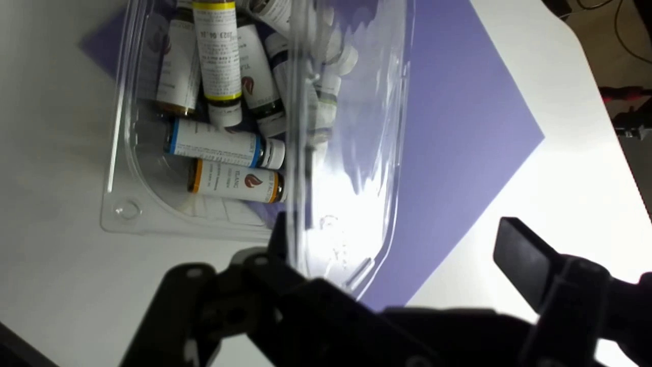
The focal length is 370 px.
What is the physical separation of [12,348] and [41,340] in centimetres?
1.5

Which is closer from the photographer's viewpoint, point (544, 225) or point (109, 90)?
point (109, 90)

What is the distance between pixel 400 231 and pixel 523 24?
230 mm

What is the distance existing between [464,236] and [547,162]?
0.415 ft

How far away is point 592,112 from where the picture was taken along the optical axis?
0.415 meters

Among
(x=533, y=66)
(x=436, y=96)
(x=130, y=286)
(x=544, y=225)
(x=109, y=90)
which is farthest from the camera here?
(x=544, y=225)

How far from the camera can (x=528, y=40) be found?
14.25 inches

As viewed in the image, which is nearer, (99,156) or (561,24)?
(99,156)

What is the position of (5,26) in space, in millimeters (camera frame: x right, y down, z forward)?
(-188, -93, 218)

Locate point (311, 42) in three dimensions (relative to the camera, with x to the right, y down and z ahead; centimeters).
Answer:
(-1.1, -9.7, 24.9)

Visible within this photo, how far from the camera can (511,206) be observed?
396mm

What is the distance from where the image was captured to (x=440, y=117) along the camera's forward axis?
1.119 feet

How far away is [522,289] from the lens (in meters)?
0.138

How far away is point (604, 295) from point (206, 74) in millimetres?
222

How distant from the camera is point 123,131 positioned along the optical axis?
247 mm

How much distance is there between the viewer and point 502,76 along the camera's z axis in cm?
35.9

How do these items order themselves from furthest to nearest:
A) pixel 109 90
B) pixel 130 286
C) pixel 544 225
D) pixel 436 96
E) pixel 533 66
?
pixel 544 225 → pixel 533 66 → pixel 436 96 → pixel 130 286 → pixel 109 90

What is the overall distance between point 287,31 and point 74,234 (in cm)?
19.2

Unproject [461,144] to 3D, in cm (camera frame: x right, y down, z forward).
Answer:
(12.7, -4.0, 35.6)

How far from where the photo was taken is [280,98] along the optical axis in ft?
0.843

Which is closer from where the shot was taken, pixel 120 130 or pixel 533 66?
pixel 120 130

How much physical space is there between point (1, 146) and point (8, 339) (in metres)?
0.121

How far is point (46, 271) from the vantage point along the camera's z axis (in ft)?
0.796
